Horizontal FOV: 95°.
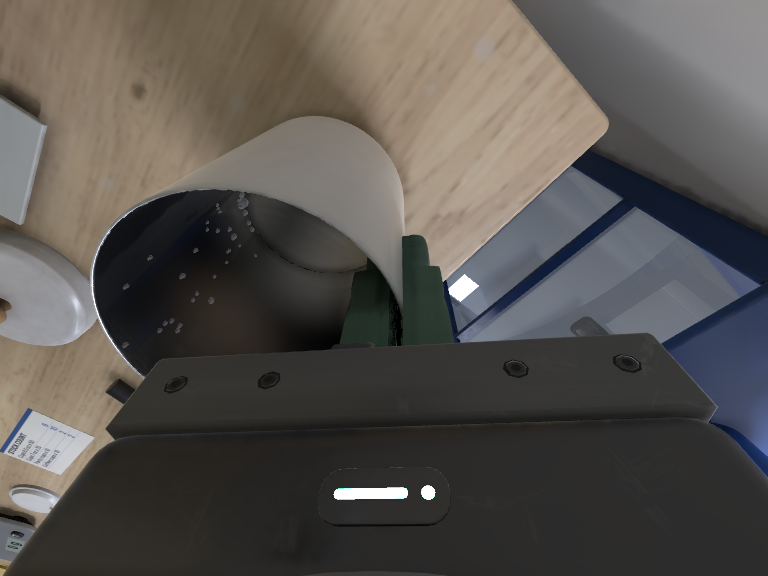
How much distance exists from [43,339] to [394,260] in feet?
1.20

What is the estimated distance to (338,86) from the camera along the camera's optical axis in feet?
0.71

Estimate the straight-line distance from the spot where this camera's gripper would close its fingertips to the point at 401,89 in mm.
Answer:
121

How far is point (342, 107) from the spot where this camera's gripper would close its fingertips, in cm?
12.1

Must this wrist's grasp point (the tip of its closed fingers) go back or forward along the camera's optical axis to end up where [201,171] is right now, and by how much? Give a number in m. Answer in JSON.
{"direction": "back", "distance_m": 0.053}

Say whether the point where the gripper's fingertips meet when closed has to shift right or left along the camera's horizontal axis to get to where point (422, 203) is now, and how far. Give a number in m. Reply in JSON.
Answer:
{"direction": "right", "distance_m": 0.021}

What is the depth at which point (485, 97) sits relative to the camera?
218 millimetres

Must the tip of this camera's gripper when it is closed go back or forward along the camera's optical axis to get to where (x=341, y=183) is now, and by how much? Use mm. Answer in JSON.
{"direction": "back", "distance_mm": 40}

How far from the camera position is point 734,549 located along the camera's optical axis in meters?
0.04

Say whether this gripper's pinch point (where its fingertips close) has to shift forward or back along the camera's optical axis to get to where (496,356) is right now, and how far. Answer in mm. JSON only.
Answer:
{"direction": "back", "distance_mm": 90}

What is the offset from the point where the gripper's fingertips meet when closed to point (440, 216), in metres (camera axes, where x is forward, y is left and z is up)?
(0.099, -0.035, 0.038)

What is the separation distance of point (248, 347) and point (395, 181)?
11.9 cm

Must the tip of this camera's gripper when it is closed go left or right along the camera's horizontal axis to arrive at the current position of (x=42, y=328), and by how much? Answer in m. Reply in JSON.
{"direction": "left", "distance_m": 0.301}

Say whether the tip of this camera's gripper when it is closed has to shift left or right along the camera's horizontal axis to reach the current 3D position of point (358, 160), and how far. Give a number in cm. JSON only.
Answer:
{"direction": "left", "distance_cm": 1.8}

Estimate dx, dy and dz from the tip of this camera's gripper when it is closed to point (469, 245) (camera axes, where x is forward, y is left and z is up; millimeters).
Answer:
(111, -60, 18)

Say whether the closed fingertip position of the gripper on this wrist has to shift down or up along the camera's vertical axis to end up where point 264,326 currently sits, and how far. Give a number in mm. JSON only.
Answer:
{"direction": "down", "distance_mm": 37}

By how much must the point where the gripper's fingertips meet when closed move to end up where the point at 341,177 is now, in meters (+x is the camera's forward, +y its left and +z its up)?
(-0.035, 0.022, 0.025)

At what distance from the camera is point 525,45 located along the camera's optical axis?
0.667 ft

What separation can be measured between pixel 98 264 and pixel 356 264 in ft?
0.53

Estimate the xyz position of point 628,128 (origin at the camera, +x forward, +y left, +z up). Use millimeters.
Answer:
(388, -270, 176)
